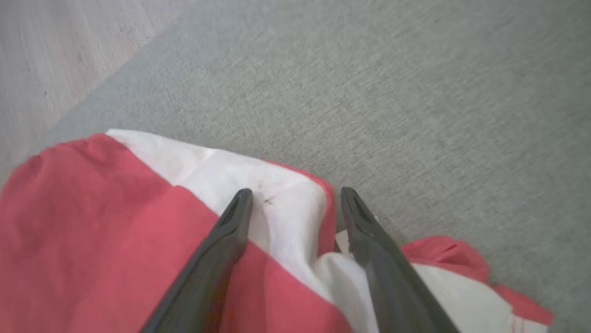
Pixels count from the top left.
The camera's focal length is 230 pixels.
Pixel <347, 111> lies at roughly 12.9 cm from the camera.
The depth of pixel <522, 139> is 11.1 cm.
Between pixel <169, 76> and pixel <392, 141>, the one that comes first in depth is pixel <392, 141>.
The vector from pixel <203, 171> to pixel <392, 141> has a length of 10.4 cm.
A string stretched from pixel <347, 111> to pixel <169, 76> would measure 13.3 cm.
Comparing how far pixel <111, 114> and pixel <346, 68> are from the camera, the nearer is pixel <346, 68>.
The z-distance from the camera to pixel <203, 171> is 12.1 cm.
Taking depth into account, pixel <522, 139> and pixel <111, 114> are 27.4 cm apart.
